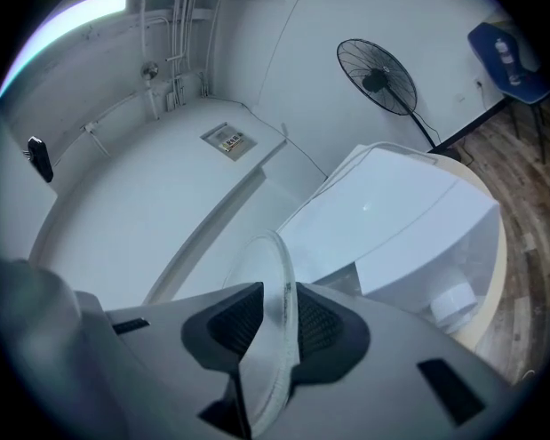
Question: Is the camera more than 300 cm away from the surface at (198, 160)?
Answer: no

